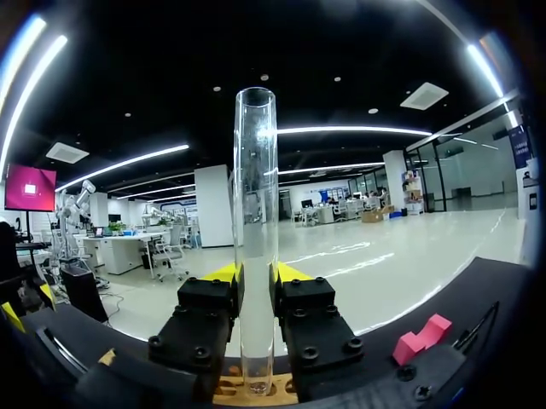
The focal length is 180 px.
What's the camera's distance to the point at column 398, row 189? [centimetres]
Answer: From the viewpoint of this photo, the point at column 398, row 189 is 482.2 cm away.
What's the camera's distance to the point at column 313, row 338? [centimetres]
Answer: From the viewpoint of this photo, the point at column 313, row 338 is 4.9 cm away.
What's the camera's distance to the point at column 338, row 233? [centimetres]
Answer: From the viewpoint of this photo, the point at column 338, row 233 is 437.4 cm away.
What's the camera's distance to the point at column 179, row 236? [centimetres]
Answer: From the viewpoint of this photo, the point at column 179, row 236 is 280.4 cm away.
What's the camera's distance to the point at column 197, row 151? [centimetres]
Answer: From the viewpoint of this photo, the point at column 197, row 151 is 382.0 cm away.
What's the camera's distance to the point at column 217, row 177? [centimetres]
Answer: From the viewpoint of this photo, the point at column 217, row 177 is 491.8 cm away.
